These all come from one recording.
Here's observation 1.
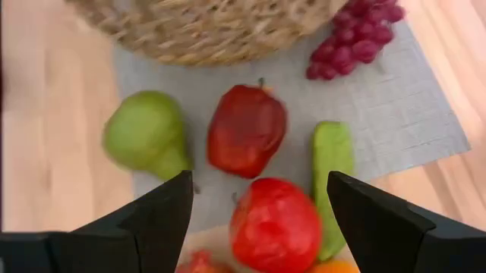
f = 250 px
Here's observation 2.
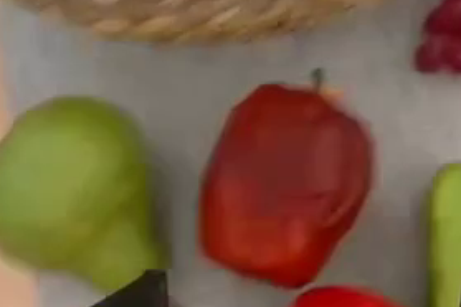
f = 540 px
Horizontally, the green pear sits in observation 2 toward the left.
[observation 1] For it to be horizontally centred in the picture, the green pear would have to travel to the right.
